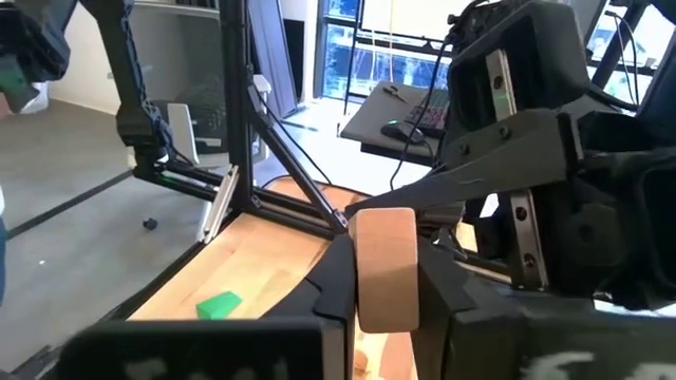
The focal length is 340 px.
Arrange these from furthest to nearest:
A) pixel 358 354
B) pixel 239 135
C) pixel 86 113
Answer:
pixel 86 113, pixel 239 135, pixel 358 354

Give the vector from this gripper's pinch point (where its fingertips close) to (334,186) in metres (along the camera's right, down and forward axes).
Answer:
(-0.034, -0.029, 0.711)

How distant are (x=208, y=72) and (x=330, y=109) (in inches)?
91.11

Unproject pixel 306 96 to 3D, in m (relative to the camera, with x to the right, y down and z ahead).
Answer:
(-0.401, -1.012, 3.667)

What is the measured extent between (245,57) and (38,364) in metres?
0.478

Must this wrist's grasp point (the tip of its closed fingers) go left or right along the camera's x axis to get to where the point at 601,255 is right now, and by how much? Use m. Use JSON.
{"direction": "right", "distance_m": 0.095}

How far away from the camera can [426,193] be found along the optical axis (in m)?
0.175

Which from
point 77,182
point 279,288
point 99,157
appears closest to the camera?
point 279,288

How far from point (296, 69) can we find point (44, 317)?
2.794 meters

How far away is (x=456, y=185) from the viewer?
6.53 inches

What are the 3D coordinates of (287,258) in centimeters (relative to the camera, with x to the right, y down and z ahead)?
(-10.1, 12.0, 61.1)

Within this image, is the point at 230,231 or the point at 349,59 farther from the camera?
the point at 349,59

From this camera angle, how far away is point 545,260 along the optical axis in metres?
0.159

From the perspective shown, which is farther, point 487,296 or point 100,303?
point 100,303

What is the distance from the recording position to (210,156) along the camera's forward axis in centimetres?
149.5

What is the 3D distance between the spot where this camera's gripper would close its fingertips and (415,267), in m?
0.026

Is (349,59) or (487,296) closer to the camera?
(487,296)

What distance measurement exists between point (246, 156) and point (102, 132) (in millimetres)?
2744

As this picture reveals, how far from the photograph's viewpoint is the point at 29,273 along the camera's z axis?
1.486 m

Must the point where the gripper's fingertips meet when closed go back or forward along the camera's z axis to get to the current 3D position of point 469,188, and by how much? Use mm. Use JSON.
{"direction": "forward", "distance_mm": 53}

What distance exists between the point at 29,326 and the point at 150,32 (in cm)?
122.7

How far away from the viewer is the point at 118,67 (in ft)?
2.147

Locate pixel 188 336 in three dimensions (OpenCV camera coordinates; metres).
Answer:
(-0.016, 0.015, 0.035)

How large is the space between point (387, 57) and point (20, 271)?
9.721 feet

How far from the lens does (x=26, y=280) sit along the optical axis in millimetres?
1459

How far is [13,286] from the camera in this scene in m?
1.426

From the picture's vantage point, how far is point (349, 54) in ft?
11.194
